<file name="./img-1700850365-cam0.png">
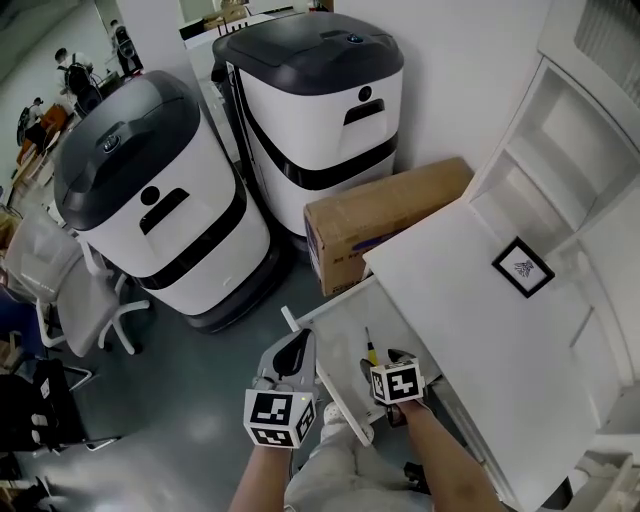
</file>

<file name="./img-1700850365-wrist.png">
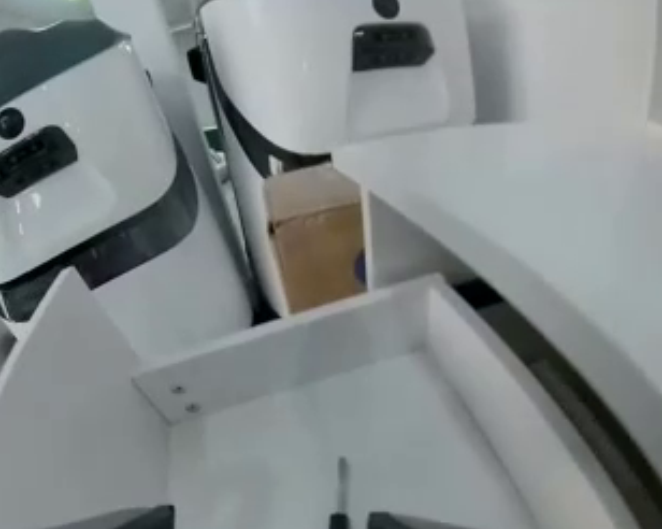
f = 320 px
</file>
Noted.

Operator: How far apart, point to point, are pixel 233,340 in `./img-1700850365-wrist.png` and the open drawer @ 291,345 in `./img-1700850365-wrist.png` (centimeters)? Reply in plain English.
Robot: approx 5 centimetres
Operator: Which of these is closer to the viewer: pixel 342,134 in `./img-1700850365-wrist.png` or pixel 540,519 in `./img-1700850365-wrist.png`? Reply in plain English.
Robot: Pixel 540,519 in `./img-1700850365-wrist.png` is closest.
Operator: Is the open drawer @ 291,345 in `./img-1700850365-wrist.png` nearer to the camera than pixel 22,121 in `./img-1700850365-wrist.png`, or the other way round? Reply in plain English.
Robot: The nearer one is the open drawer @ 291,345 in `./img-1700850365-wrist.png`.
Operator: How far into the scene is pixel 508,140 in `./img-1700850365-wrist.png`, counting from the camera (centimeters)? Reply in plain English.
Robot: Pixel 508,140 in `./img-1700850365-wrist.png` sits about 23 centimetres away.
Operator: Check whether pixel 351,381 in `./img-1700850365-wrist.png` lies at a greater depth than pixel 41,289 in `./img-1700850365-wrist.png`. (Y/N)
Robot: N
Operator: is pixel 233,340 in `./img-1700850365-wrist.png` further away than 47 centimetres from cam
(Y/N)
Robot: N
